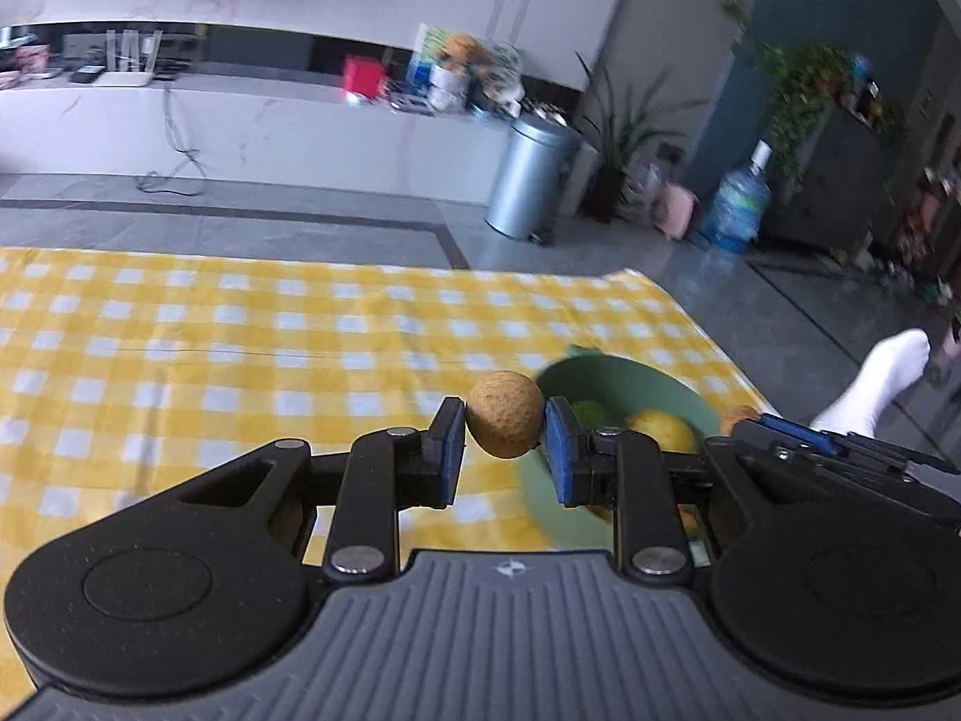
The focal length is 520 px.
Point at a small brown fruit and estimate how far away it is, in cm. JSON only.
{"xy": [505, 401], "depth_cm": 14.2}
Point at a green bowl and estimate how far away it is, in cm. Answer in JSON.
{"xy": [628, 386], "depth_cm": 45.4}
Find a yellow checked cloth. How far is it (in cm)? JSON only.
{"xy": [112, 376], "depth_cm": 33.1}
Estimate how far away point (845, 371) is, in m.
1.741
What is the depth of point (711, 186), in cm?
265.2
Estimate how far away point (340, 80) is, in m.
1.710
